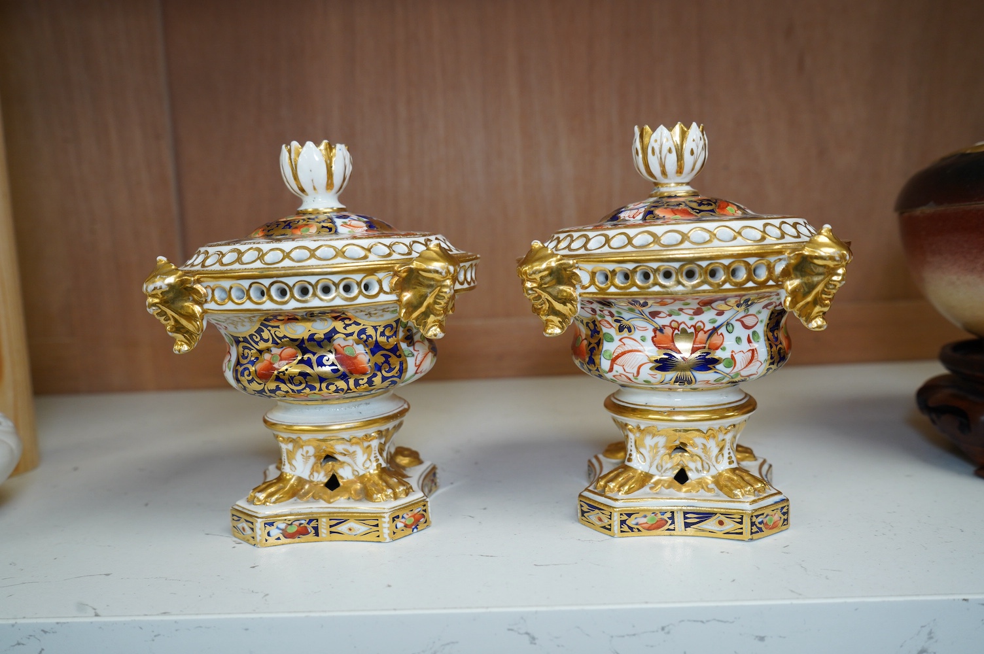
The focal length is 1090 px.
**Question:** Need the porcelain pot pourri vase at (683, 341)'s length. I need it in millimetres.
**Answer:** I'd say 140 mm.

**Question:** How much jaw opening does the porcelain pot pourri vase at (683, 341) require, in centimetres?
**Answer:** Approximately 9.6 cm.

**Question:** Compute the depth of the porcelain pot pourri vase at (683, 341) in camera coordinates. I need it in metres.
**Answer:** Its depth is about 0.373 m.

